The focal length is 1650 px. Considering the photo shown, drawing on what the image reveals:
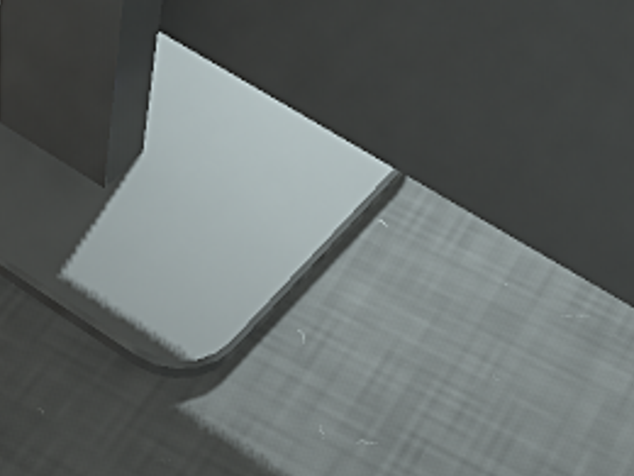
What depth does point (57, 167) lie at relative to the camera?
2.107 ft

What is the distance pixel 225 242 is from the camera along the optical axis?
24.86 inches

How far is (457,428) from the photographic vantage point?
1.989 ft

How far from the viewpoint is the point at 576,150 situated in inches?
20.99
